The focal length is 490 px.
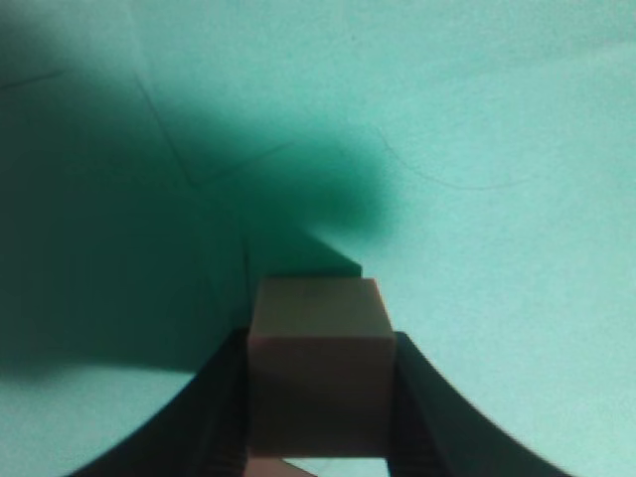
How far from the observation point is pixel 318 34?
0.117 metres

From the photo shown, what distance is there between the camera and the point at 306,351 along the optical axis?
0.326 ft

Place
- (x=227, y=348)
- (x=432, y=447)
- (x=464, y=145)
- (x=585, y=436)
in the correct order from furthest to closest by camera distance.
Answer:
(x=585, y=436), (x=464, y=145), (x=227, y=348), (x=432, y=447)

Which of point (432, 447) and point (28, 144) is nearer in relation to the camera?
point (432, 447)

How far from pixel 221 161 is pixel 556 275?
0.101m

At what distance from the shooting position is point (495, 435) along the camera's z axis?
0.253 ft

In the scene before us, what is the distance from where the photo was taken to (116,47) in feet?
0.362

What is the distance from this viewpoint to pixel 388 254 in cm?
13.3

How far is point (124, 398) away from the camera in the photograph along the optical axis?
0.130 meters

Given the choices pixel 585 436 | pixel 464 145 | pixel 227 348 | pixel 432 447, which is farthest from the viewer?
pixel 585 436

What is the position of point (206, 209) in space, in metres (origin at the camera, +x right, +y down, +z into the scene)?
(-0.029, -0.003, 0.122)

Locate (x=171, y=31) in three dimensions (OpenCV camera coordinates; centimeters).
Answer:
(-3.4, -4.3, 11.2)

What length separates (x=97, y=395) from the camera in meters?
0.129

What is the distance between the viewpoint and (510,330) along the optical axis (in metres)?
0.145

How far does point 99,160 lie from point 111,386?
5.9 centimetres

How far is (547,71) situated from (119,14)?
0.106 meters

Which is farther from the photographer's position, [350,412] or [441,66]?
[441,66]

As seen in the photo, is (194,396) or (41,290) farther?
(41,290)

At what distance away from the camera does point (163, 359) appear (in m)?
0.130

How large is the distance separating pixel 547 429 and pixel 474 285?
5.8 cm

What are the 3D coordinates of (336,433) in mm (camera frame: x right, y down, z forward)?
(3, 45, 104)

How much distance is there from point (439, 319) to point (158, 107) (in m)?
0.094

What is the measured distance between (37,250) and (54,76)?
0.041 m
